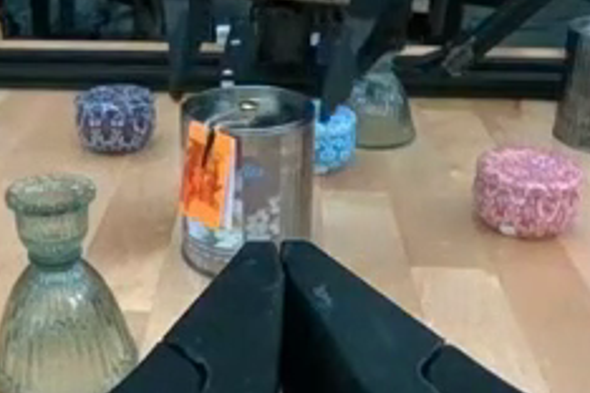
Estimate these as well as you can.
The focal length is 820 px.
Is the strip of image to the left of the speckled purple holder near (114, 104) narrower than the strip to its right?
Yes

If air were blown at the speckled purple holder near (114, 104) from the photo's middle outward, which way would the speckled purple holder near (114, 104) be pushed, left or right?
Left

